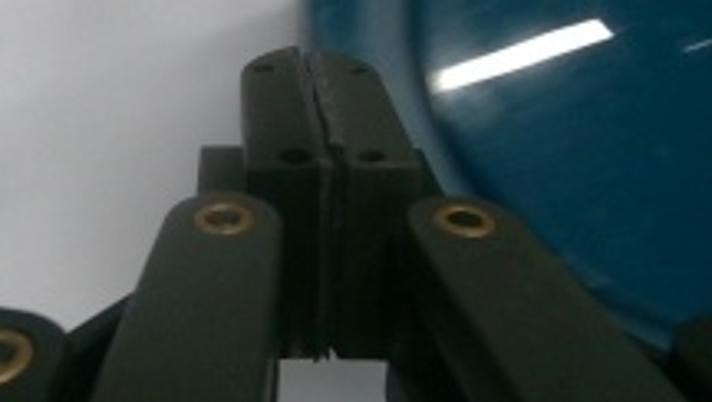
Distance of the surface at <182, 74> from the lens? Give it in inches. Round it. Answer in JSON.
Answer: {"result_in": 7}
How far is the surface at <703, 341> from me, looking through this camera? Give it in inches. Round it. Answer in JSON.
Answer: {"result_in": 3}
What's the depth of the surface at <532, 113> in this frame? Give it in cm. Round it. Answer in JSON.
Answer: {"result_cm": 13}
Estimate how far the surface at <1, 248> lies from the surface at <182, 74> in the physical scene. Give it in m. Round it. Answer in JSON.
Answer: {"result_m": 0.06}
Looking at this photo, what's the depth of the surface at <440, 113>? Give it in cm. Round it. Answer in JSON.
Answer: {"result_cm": 13}
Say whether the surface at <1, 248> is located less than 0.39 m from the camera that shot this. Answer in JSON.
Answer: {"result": true}
